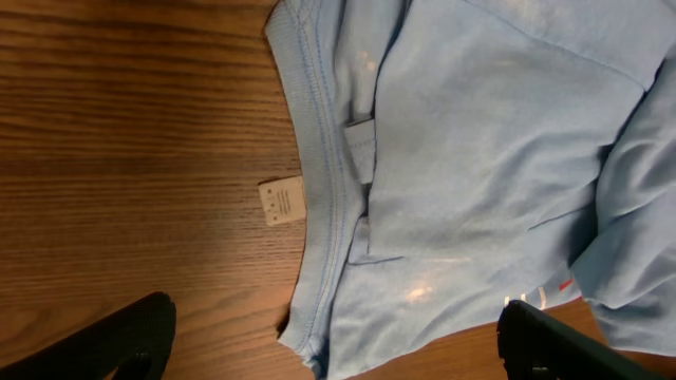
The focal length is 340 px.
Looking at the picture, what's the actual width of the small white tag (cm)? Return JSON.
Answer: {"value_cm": 2.3}
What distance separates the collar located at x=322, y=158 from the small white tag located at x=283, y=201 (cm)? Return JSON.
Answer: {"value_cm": 3.2}
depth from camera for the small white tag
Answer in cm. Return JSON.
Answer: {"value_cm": 18.8}
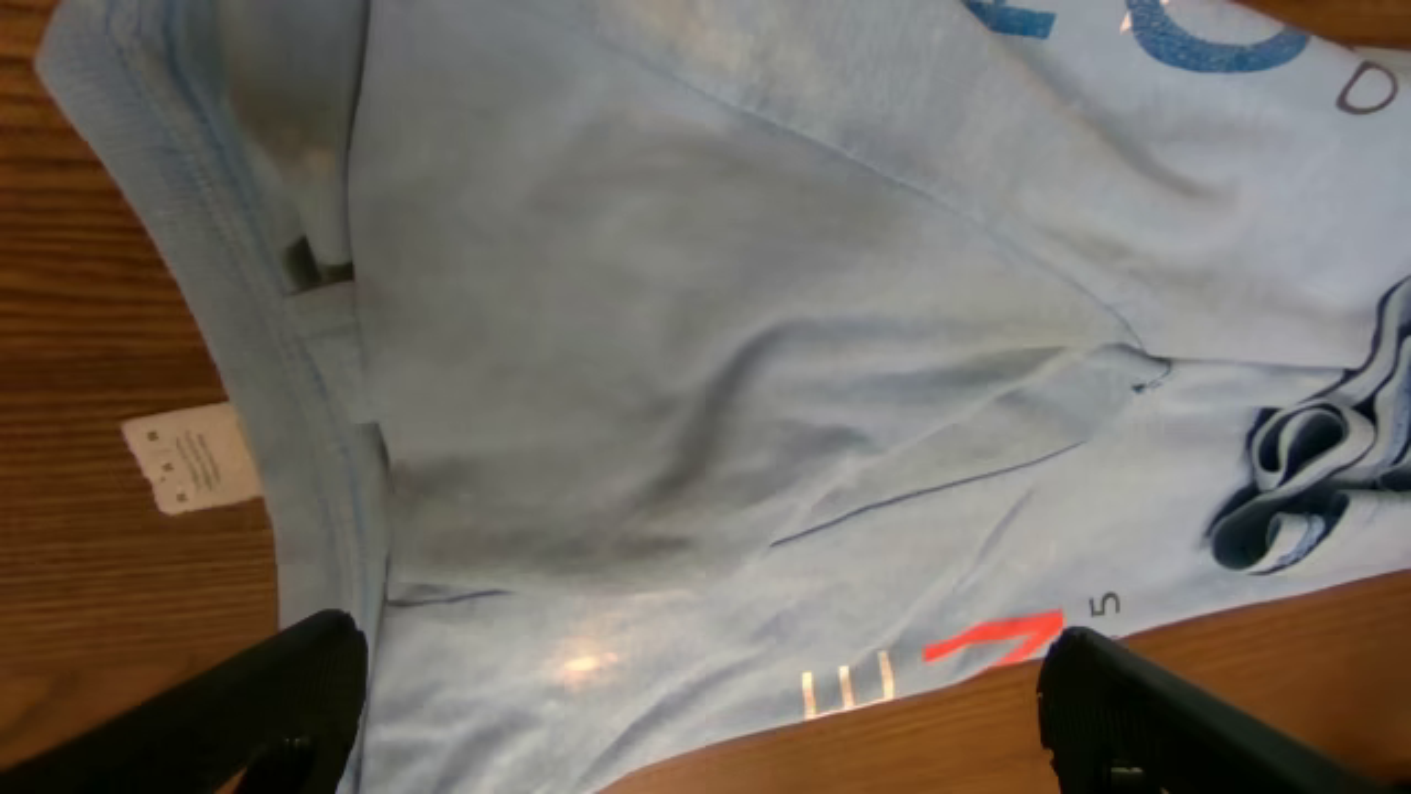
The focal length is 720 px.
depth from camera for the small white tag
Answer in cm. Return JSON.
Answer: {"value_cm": 16.9}
